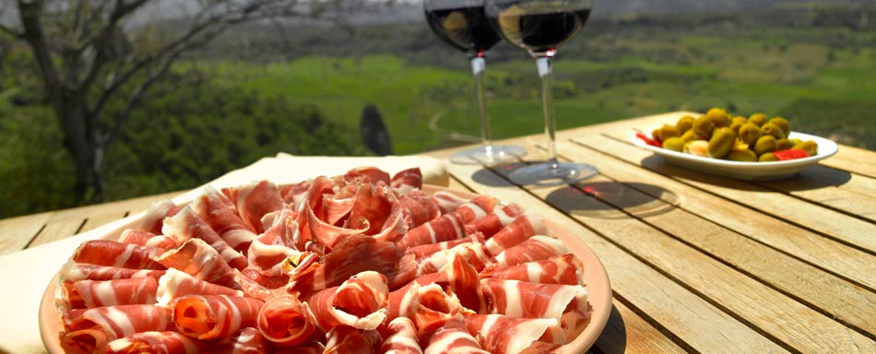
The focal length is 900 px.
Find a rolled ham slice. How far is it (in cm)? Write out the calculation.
Position in the image: (539, 302)
Edge pixels: (484, 291), (589, 312)
Span in the image = √((589 − 484)² + (312 − 291)²) = 107 px
Physical span ≈ 6.0 cm
Distance = focal length × physical span / span in the image = 900 × 6.0 / 107 = 50.5 cm
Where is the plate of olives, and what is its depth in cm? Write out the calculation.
Position in the image: (736, 145)
Edge pixels: (633, 137), (835, 152)
Span in the image = √((835 − 633)² + (152 − 137)²) = 203 px
Physical span ≈ 18.5 cm
Distance = focal length × physical span / span in the image = 900 × 18.5 / 203 = 82.0 cm
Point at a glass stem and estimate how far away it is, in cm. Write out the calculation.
Position in the image: (548, 108)
Edge pixels: (542, 56), (554, 168)
Span in the image = √((554 − 542)² + (168 − 56)²) = 113 px
Physical span ≈ 10.2 cm
Distance = focal length × physical span / span in the image = 900 × 10.2 / 113 = 81.2 cm
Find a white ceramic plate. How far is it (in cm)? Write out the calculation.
Position in the image: (746, 166)
Edge pixels: (633, 142), (833, 155)
Span in the image = √((833 − 633)² + (155 − 142)²) = 200 px
Physical span ≈ 17.8 cm
Distance = focal length × physical span / span in the image = 900 × 17.8 / 200 = 80.1 cm
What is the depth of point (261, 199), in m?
0.603
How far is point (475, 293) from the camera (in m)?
0.521
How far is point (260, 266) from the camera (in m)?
0.539
